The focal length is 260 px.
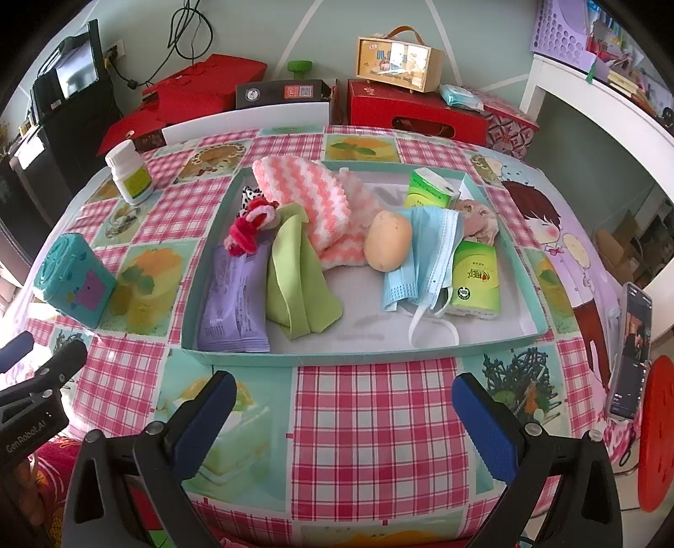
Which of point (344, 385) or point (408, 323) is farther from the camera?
point (408, 323)

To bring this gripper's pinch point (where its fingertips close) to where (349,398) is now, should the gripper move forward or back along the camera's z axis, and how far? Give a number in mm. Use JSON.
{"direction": "forward", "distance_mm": 43}

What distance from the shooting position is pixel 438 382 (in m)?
0.178

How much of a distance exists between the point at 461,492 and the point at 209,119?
70.5 centimetres

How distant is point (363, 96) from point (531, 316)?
52.4 cm

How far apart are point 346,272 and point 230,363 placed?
4.84 inches

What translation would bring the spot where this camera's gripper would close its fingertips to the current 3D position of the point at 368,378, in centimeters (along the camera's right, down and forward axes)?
(1.9, 2.2, 5.1)

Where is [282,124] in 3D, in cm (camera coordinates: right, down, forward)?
(-12.2, -35.7, 44.1)

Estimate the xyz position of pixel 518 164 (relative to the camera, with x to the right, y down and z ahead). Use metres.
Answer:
(0.361, -0.270, 0.384)

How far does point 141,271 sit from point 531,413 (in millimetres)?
416

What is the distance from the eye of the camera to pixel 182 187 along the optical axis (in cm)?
31.3

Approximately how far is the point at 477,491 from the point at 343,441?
11.0 cm

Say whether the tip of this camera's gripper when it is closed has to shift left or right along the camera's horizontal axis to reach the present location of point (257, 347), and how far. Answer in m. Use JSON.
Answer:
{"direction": "left", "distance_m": 0.060}

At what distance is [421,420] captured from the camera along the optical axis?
0.163 metres

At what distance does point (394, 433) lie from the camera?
0.518ft

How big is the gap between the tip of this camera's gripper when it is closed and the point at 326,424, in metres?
0.061

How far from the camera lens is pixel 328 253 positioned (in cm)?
20.8

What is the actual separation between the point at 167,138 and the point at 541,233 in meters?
0.777

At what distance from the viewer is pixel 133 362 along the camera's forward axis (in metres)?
0.177

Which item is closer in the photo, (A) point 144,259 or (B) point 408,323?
(B) point 408,323

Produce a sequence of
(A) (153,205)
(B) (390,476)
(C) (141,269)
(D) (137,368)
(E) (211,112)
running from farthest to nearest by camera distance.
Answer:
1. (E) (211,112)
2. (A) (153,205)
3. (C) (141,269)
4. (D) (137,368)
5. (B) (390,476)

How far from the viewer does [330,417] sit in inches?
6.47

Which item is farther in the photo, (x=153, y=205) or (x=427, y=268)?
(x=153, y=205)

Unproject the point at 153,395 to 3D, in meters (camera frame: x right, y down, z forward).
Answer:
(-0.156, 0.082, 0.162)

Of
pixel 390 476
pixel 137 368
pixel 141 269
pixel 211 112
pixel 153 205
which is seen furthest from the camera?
pixel 211 112

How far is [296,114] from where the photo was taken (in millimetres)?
427

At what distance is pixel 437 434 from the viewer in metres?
0.156
